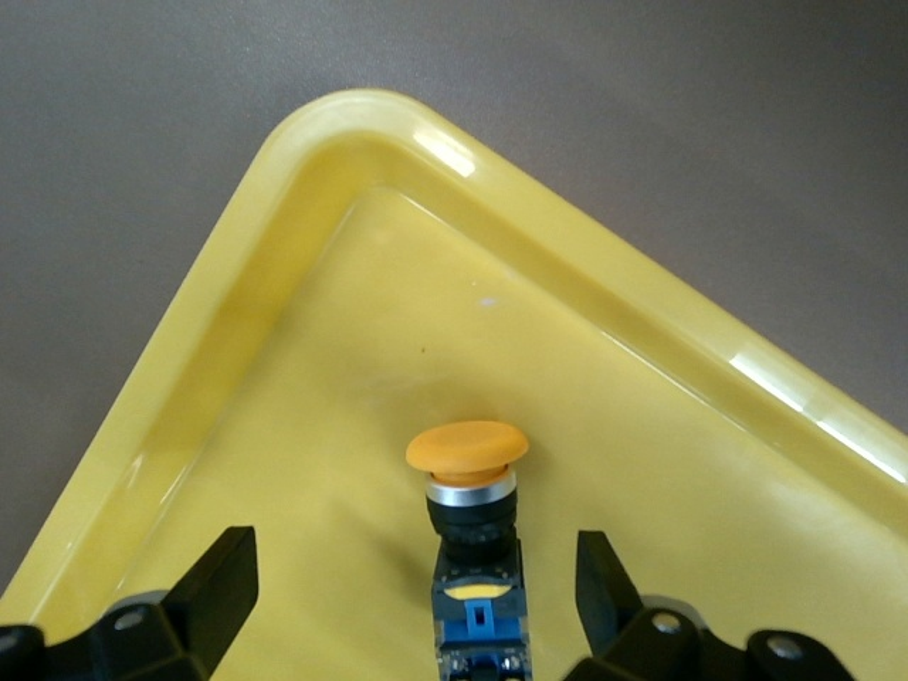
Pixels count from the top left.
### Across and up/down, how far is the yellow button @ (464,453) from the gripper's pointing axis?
1.3 cm to the right and 2.5 cm up

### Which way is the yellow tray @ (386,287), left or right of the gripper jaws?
left

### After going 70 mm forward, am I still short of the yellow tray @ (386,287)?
no

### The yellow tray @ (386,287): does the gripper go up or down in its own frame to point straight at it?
up

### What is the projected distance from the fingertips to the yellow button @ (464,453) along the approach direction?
about 0.8 cm

